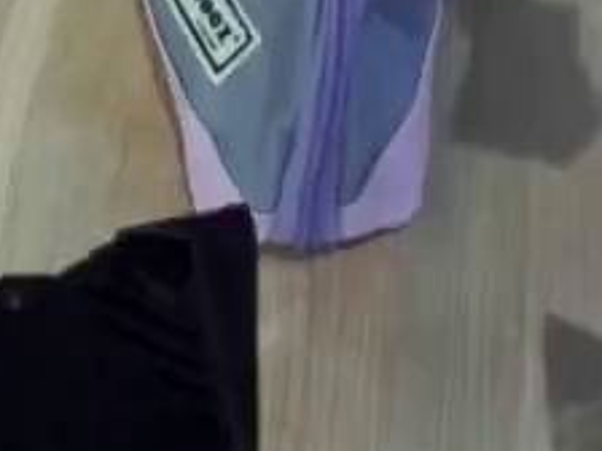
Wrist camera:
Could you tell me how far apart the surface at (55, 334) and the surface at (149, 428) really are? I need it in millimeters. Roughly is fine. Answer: Approximately 25 mm
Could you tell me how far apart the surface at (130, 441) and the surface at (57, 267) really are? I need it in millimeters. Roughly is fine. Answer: Approximately 180 mm
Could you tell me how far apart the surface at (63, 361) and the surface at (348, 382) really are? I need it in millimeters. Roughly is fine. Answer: Approximately 162 mm
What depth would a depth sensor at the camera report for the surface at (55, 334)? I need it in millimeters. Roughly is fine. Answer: Approximately 147 mm
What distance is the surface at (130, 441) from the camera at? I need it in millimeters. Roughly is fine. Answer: Approximately 129 mm
